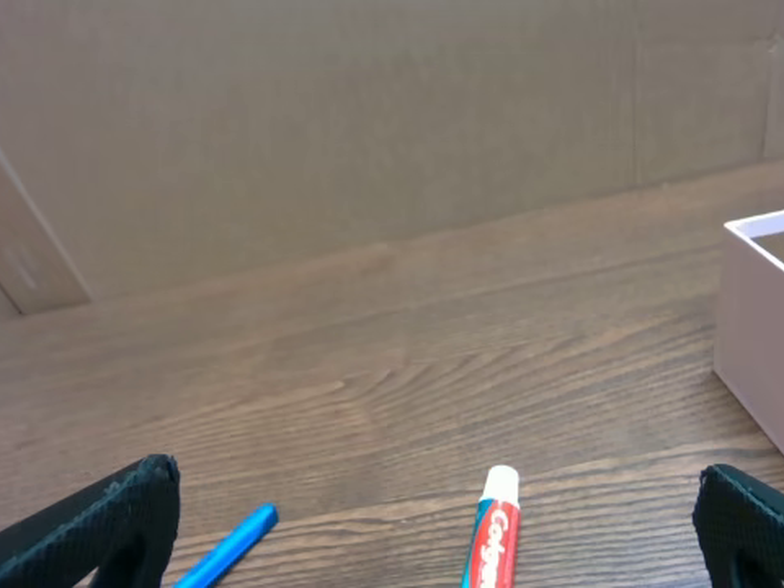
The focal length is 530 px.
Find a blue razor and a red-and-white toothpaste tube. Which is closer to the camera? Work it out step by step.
Blue razor: pixel (227, 547), depth ≈ 28.0 cm
Red-and-white toothpaste tube: pixel (490, 531), depth ≈ 24.9 cm
Comparison: 24.9 < 28.0
Closer: red-and-white toothpaste tube
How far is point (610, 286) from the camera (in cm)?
44.4
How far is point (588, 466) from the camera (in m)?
0.294
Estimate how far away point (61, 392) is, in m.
0.479
